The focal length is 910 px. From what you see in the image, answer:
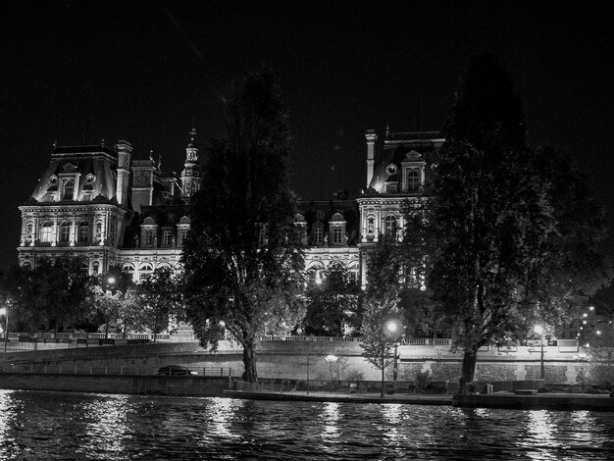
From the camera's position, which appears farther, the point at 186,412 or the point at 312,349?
the point at 312,349

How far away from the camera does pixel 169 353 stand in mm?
61281

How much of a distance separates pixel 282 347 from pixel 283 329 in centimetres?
1319

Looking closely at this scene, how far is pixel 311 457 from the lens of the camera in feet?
84.0

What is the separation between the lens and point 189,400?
45094 mm

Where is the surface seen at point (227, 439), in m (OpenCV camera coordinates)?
(-2.56, 6.72, 29.22)

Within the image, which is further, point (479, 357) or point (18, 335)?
point (18, 335)

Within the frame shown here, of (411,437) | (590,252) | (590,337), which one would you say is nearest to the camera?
(411,437)

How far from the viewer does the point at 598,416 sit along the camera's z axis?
126 ft

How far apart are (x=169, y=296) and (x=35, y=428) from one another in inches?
1452

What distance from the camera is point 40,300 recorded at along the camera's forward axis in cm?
7519

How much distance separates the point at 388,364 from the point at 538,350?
10141mm

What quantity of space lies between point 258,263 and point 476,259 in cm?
1182

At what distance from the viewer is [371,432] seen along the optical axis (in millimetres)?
31766

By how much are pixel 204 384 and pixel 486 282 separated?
15.7 meters

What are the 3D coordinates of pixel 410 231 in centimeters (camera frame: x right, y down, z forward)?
(632, 9, 5566)

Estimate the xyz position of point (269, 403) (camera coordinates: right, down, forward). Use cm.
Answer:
(-181, 832, 4375)

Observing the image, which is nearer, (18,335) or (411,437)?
(411,437)

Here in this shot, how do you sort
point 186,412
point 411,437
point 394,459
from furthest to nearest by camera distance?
point 186,412 > point 411,437 > point 394,459

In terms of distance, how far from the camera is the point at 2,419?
3384 cm

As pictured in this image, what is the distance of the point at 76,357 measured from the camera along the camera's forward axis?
5553 centimetres

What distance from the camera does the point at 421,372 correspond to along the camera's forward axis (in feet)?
200

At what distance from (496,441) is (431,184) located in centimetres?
2164
